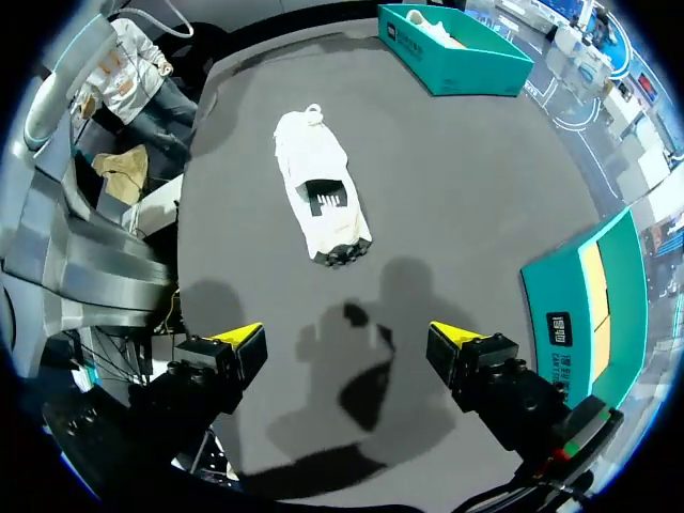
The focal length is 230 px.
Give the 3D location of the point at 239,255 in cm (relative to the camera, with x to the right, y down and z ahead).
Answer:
(-18.1, 1.6, 35.3)

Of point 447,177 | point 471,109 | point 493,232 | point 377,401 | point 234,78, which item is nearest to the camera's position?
point 377,401

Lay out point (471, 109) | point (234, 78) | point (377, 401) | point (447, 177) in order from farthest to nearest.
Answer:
point (234, 78) → point (471, 109) → point (447, 177) → point (377, 401)

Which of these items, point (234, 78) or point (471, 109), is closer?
point (471, 109)

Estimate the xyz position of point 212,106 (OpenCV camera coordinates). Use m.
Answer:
(-0.395, -0.410, 0.483)

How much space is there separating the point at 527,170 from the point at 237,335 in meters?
0.536

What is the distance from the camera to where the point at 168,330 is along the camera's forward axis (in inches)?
21.74

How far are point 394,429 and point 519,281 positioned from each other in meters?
0.312

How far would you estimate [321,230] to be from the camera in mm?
256

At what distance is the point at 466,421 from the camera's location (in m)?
0.246

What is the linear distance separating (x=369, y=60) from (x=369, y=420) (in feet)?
2.627

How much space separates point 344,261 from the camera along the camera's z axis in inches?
12.95

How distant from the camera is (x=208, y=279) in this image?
347 mm

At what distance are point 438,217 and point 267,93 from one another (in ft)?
1.669

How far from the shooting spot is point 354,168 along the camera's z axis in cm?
37.5

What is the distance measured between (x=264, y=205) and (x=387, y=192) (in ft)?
0.689

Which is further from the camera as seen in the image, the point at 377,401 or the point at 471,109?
the point at 471,109

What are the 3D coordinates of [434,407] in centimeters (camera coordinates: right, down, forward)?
(13.3, 24.7, 26.2)

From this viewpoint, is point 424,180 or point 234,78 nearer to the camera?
point 424,180

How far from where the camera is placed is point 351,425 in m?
0.266

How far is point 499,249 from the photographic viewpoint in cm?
31.4

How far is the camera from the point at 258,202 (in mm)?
375

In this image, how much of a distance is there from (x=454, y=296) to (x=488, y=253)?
93mm
